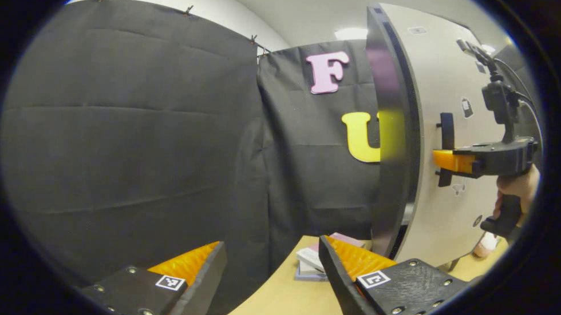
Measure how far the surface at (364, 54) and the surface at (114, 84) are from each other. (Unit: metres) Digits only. 1.379
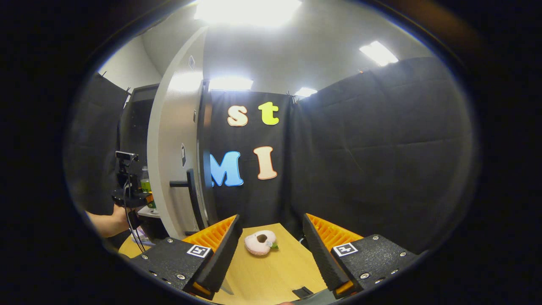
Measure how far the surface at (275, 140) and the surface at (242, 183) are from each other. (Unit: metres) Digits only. 0.490
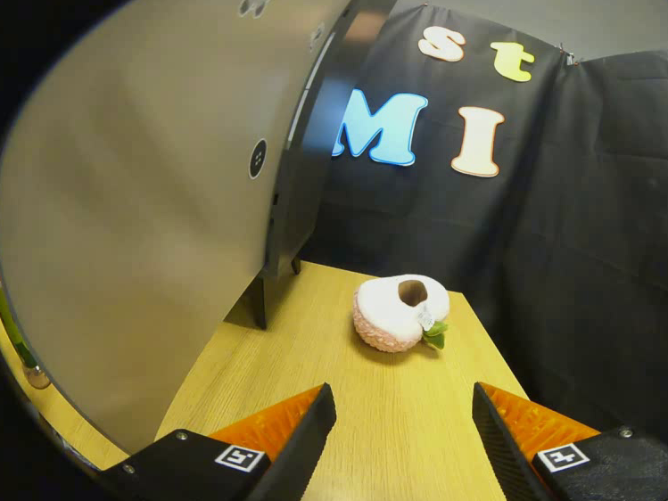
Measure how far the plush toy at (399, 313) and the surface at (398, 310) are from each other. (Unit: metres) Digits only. 0.006
